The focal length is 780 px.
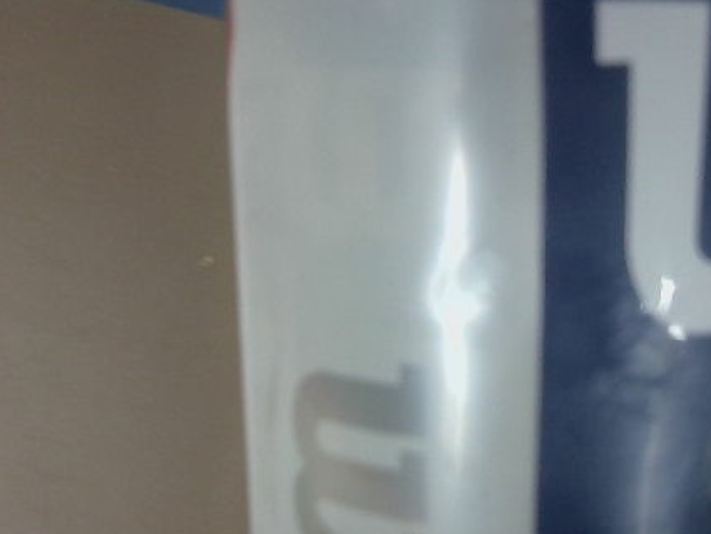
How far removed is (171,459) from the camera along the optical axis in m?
0.258

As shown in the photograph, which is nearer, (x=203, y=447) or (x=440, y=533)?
(x=440, y=533)

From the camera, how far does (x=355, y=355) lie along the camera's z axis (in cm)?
12.3

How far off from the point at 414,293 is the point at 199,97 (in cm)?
15.1

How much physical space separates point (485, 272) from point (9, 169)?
0.603 ft

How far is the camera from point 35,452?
0.845 ft

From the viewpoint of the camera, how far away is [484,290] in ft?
0.394

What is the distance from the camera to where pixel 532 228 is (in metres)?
0.121

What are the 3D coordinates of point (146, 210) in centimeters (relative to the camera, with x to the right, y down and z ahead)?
(-6.5, -1.8, 25.1)

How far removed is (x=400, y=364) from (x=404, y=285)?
1.2cm

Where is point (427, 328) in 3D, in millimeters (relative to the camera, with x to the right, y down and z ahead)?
(11, 10, 120)

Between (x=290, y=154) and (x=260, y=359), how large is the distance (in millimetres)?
36

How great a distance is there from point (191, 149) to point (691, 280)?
16.7 centimetres

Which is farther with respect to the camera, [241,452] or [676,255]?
[241,452]

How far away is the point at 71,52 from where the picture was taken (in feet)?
0.810

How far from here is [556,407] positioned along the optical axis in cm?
12.1

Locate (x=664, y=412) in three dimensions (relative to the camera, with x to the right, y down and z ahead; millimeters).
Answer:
(51, 24, 125)

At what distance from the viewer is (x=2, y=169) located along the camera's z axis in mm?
250

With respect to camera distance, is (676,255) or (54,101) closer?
(676,255)

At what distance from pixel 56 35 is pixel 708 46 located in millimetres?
194

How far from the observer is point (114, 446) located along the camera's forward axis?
258 millimetres
